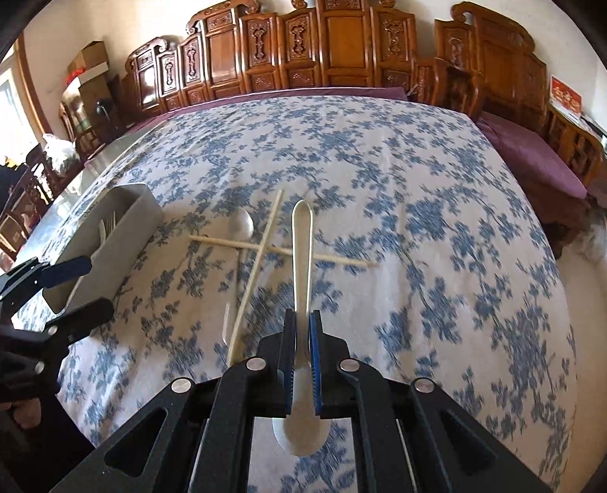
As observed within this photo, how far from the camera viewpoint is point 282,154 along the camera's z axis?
1.147 ft

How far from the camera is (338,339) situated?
0.10 metres

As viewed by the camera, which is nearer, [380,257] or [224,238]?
[380,257]

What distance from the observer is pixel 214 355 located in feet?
0.56

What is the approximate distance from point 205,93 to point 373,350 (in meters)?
1.62

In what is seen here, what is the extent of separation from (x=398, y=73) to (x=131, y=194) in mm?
1218

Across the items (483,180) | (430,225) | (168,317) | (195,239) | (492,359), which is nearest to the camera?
(492,359)

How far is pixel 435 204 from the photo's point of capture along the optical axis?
9.92 inches

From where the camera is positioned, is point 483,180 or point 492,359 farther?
point 483,180

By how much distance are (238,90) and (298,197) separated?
1289mm

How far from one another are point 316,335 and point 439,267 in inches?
6.25

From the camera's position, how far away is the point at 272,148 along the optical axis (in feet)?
1.23

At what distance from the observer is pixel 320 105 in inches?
19.74

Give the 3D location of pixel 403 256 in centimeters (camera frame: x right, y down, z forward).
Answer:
(9.4, 0.8, 21.2)

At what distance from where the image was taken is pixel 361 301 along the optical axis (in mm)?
189

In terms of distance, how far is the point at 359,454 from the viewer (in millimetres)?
43

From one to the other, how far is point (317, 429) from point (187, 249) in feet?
0.74

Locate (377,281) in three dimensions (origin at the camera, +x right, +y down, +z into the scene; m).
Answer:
(0.063, 0.030, 0.198)

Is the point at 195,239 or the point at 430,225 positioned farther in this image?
the point at 195,239

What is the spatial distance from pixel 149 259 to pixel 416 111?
0.60m

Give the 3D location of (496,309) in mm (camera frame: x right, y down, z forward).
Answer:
(176, 54, 161)

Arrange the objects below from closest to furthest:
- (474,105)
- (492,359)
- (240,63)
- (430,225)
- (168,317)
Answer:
(492,359) < (168,317) < (430,225) < (474,105) < (240,63)

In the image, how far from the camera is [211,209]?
288 millimetres
